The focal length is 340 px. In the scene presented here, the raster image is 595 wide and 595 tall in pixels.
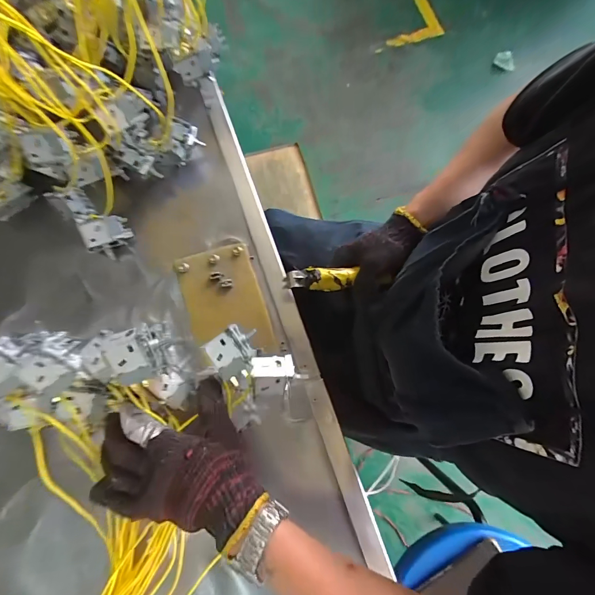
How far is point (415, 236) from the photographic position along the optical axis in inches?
16.33

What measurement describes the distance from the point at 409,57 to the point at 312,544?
1486 millimetres

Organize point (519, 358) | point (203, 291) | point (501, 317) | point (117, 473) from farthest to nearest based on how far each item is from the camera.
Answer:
point (203, 291) > point (117, 473) > point (501, 317) > point (519, 358)

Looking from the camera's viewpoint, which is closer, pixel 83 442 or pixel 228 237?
pixel 83 442

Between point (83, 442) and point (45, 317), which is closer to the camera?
point (83, 442)

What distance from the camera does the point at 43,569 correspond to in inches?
14.74

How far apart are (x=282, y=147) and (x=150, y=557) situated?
1210 millimetres

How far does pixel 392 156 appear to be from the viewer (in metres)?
1.212

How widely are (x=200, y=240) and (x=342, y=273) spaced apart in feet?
0.651

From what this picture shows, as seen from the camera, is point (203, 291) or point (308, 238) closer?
point (203, 291)

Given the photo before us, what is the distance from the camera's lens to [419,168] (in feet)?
4.054

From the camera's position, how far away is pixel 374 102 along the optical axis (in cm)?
119.3

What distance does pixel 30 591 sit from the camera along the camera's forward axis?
366 mm

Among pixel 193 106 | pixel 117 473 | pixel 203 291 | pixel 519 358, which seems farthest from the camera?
pixel 193 106

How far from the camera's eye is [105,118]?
39.6 cm

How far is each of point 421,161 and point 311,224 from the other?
0.864 m

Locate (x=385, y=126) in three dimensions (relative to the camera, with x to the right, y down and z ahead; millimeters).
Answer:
(309, -596, 1181)

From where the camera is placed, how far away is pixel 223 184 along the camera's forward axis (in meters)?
0.507

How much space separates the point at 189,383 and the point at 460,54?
1.504m

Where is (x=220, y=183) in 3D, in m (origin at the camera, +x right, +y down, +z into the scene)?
(-0.116, -0.171, 0.507)

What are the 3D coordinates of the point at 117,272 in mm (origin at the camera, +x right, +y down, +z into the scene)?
(-238, -33, 447)

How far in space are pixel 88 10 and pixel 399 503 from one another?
1342mm

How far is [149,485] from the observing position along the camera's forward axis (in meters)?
0.315
